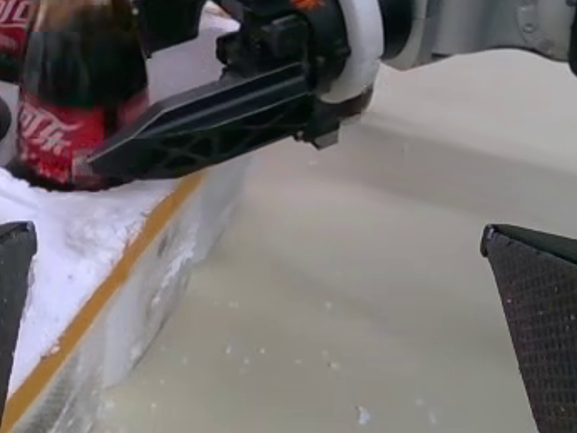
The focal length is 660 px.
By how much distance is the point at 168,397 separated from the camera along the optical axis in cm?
27.4

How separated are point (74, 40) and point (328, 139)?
100mm

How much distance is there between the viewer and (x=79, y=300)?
0.188m

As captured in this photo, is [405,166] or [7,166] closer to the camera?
[7,166]

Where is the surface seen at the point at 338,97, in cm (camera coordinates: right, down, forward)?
(1.8, -4.3, 24.5)

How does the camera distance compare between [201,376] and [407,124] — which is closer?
[201,376]

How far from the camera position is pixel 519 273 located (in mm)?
98

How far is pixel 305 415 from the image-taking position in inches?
11.05

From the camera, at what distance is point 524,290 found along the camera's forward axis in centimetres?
9.7

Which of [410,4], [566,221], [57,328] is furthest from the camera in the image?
[566,221]

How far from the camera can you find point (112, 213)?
212 millimetres

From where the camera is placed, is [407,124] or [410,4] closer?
[410,4]

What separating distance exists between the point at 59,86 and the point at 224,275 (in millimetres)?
147

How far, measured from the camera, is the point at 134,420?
263mm

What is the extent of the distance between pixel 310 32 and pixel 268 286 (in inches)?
5.53

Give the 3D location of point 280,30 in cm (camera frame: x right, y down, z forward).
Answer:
(-0.3, -6.3, 22.6)

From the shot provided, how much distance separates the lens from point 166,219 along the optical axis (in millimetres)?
234

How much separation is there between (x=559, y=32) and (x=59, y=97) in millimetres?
191

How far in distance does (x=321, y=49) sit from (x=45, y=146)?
101 millimetres

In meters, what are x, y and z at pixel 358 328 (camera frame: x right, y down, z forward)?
(0.032, 0.053, 0.321)

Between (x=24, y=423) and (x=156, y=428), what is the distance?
0.298 ft

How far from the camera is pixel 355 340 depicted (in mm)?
315

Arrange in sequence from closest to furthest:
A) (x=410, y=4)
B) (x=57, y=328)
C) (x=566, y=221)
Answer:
(x=57, y=328) < (x=410, y=4) < (x=566, y=221)
